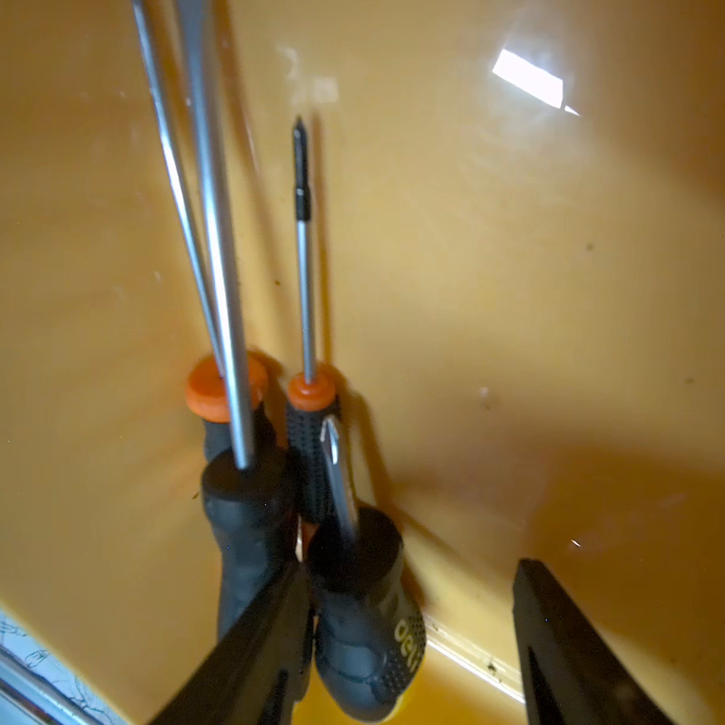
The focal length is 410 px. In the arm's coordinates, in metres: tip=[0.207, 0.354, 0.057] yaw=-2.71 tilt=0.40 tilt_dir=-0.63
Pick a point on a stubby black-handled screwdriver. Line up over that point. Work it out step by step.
Stubby black-handled screwdriver: pixel (367, 601)
Where the gripper would land: (423, 546)
Offset right in the image ≈ -0.011 m
Offset up in the image ≈ -0.006 m
Image right, in the arm's axes = (cos(yaw), sin(yaw)) = (cos(-2.71), sin(-2.71)) = (-0.908, -0.418)
Image up, in the arm's axes = (-sin(yaw), cos(yaw)) = (0.418, -0.908)
Move = offset right × image right + offset up × image up = -0.011 × (-0.908, -0.418) + (-0.006) × (0.418, -0.908) = (0.007, 0.010) m
New position = tip + move = (0.207, 0.354) + (0.007, 0.010) = (0.214, 0.364) m
Distance to move = √(0.007² + 0.010²) = 0.012 m
Lined up to begin with (within 0.02 m)? 0.012 < 0.02, so yes
